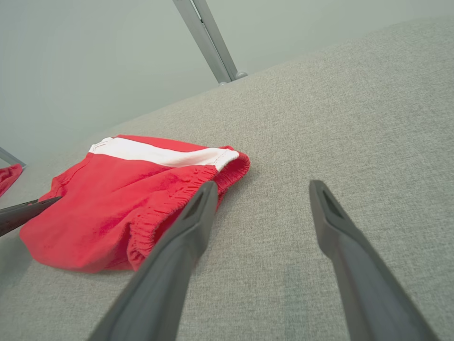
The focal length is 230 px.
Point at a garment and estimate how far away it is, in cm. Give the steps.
Location: (127, 190)
Endpoints: (44, 264), (193, 144)
Apparent size = √((193 − 44)² + (264 − 144)²) = 191 px
Actual size ≈ 18.0 cm
Depth = focal length × actual size / apparent size = 230 × 18.0 / 191 = 21.7 cm
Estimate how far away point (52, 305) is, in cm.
20.5
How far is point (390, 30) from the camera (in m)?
0.30
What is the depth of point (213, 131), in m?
0.28
